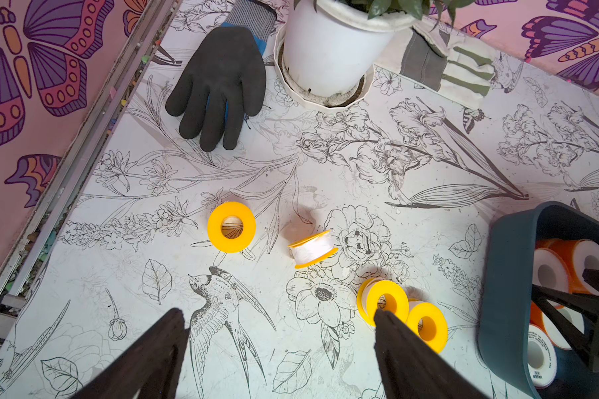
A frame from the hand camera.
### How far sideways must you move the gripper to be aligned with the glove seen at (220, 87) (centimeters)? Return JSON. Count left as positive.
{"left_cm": 8.5}

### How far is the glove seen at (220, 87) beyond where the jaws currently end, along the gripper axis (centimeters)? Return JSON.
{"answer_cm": 27.6}

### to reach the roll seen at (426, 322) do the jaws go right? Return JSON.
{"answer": true}

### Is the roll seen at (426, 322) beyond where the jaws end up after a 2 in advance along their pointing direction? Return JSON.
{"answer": true}

